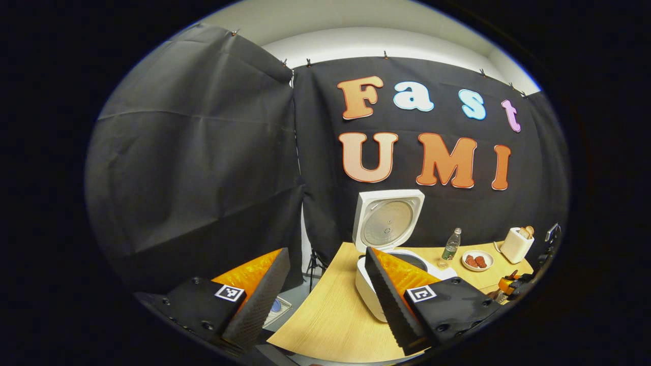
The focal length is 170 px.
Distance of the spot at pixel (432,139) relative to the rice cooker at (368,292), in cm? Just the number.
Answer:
84.7
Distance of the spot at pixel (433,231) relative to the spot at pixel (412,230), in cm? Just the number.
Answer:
39.1
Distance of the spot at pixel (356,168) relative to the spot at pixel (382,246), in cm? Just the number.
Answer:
56.2
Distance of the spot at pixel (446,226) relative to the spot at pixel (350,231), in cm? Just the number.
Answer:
63.6
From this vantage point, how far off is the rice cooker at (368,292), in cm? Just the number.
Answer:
36.9
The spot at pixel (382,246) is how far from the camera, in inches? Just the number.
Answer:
20.9
